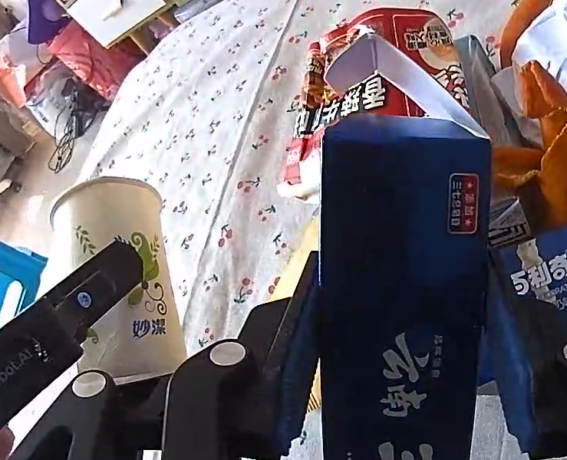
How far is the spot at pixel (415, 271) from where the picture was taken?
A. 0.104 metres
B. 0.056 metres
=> A.
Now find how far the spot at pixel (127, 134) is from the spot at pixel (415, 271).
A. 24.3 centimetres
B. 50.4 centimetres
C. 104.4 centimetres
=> B.
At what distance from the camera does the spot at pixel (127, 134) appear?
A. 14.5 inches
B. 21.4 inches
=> B.
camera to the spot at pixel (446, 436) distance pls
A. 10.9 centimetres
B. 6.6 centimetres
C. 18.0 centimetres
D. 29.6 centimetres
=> A.
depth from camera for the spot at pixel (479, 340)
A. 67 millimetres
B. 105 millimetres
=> B.
